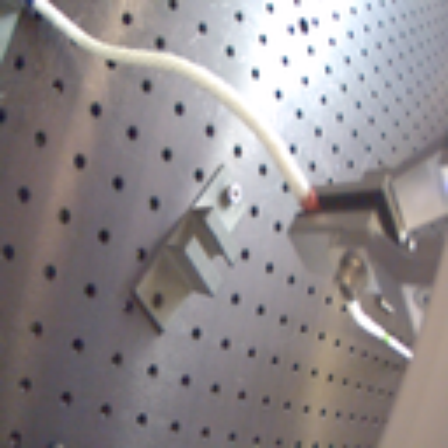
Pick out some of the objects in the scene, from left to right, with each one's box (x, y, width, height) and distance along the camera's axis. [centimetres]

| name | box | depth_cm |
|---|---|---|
| metal bracket | [136, 164, 109, 165] | 21.6 |
| metal screw | [224, 182, 18, 24] | 24.5 |

